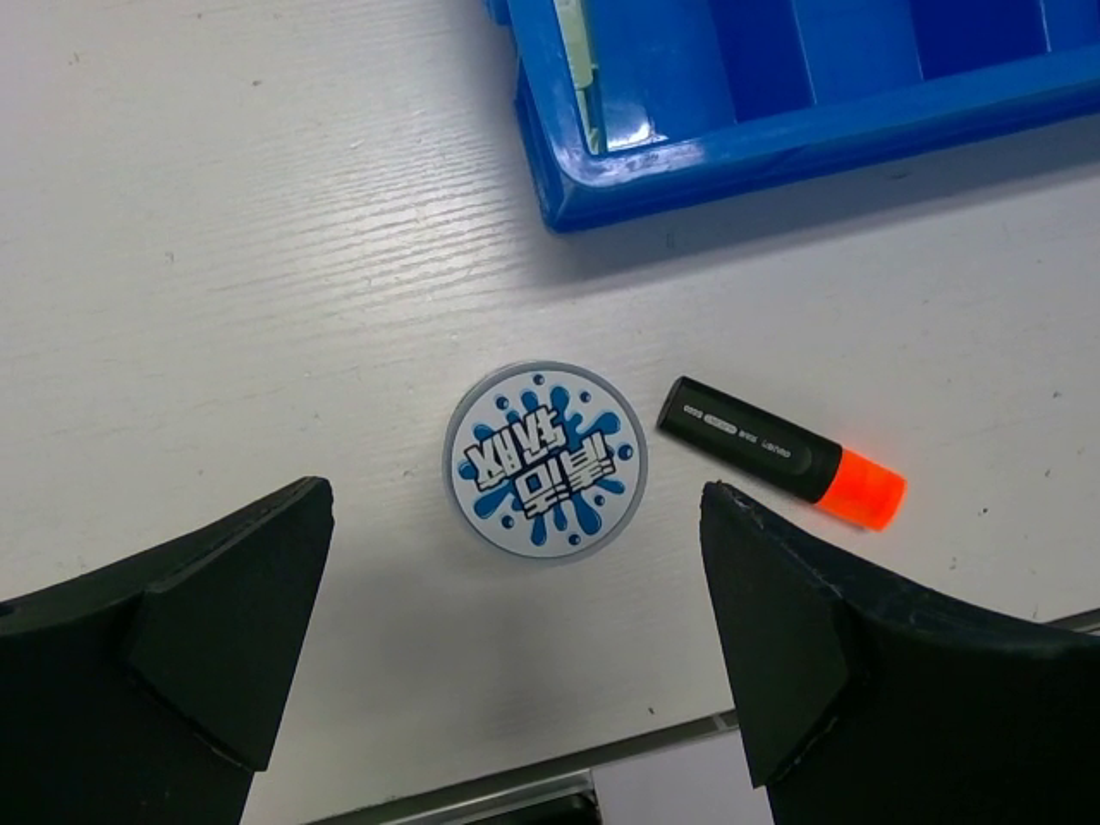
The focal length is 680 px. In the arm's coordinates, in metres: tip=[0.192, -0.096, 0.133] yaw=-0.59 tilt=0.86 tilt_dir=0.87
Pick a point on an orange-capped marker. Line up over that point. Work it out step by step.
Orange-capped marker: pixel (808, 464)
Going straight down, the gripper lands at: (498, 467)
Error right in the image ≈ 0.128 m
Error up in the image ≈ -0.007 m
Image right, in the arm's axes = (cos(yaw), sin(yaw)) = (cos(-0.59), sin(-0.59)) = (0.831, -0.556)
Image up, in the arm's axes = (-sin(yaw), cos(yaw)) = (0.556, 0.831)
Move = error right × image right + error up × image up = 0.128 × (0.831, -0.556) + (-0.007) × (0.556, 0.831) = (0.102, -0.077) m
Goal = tip + move = (0.192, -0.096) + (0.102, -0.077) = (0.294, -0.173) m
Length of the move = √(0.102² + (-0.077)²) = 0.128 m
Lined up already (within 0.02 m)? 0.128 ≥ 0.02, so no
